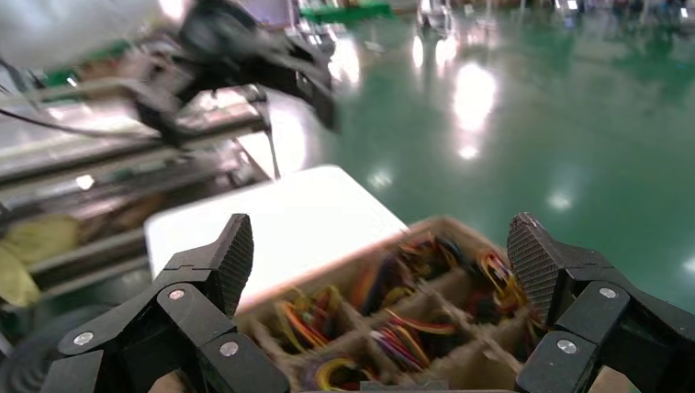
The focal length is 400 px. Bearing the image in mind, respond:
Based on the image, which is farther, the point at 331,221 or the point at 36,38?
the point at 331,221

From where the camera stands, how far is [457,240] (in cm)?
53.4

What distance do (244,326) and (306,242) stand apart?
57.3 centimetres

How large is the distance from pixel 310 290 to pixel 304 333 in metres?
0.065

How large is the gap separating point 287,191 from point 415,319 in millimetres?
846

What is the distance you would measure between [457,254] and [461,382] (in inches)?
6.12

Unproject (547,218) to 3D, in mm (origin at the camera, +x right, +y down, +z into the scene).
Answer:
(976, 106, 1931)

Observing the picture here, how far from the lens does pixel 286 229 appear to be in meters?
1.079

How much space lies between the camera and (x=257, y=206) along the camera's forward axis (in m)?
1.191

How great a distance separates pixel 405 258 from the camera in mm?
512

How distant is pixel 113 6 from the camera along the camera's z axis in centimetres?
47.1

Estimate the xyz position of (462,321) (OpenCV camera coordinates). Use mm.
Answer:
(126, 138, 434)

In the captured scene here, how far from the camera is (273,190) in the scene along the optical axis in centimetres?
126.4

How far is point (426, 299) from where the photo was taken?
46.4 centimetres

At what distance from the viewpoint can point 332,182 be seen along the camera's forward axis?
1271 mm

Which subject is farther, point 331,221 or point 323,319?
point 331,221

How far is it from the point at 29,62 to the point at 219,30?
333 millimetres

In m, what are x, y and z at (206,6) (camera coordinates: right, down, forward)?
(-0.112, -0.151, 0.321)

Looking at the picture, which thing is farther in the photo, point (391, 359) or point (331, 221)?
point (331, 221)

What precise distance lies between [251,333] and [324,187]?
82.5 centimetres

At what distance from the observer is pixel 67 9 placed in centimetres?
46.5
